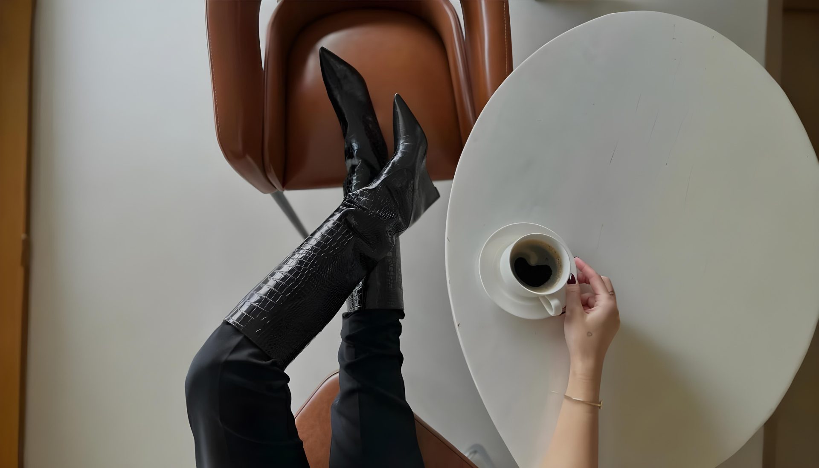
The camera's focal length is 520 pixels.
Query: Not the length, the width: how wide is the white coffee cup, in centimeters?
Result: 10.8
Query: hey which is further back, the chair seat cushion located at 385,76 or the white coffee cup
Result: chair seat cushion
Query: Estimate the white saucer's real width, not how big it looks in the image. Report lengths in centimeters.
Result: 14.9
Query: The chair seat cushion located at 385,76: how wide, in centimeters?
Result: 41.8
